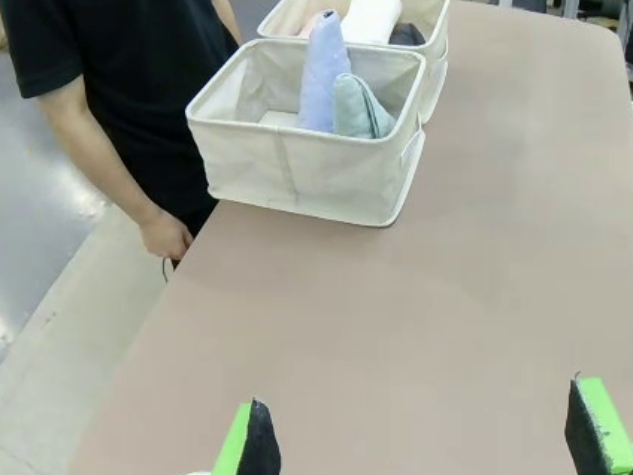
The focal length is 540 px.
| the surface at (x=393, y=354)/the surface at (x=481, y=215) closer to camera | the surface at (x=393, y=354) |
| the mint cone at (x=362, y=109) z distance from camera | 60.1 cm |
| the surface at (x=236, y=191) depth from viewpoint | 74.6 cm |
